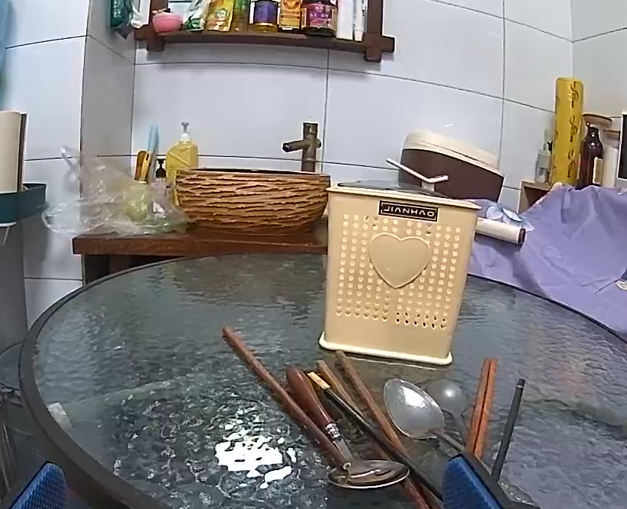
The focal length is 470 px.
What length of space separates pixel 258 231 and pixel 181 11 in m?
0.824

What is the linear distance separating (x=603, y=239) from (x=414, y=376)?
2.876ft

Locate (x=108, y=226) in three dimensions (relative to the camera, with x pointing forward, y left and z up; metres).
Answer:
(0.988, 0.458, 0.073)

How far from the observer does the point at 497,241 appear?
1.005 m

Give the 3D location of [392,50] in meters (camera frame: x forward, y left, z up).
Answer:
(1.363, -0.258, 0.644)

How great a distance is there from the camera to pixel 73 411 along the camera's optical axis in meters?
0.298

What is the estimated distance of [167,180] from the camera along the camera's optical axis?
1276mm

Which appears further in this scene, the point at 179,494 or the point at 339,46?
the point at 339,46

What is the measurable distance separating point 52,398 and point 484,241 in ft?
3.078

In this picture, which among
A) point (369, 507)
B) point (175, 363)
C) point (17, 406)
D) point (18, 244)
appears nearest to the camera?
point (369, 507)

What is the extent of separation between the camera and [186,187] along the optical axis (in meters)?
1.051

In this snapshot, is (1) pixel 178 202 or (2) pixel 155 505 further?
(1) pixel 178 202

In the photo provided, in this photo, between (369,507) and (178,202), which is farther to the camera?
(178,202)

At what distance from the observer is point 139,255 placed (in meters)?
0.996

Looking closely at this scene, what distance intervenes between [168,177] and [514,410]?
1153 mm

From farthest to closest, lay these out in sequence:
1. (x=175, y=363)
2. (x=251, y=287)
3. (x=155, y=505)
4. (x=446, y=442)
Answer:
(x=251, y=287) → (x=175, y=363) → (x=446, y=442) → (x=155, y=505)

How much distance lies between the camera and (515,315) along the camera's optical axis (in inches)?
25.45

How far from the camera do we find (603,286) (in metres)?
0.867

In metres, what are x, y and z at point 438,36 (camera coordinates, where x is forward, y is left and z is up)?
(1.390, -0.421, 0.723)

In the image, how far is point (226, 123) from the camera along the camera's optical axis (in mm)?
1388

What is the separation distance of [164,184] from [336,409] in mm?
1059

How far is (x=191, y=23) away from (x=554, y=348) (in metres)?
1.246

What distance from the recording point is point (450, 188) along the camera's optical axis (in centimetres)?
123.1
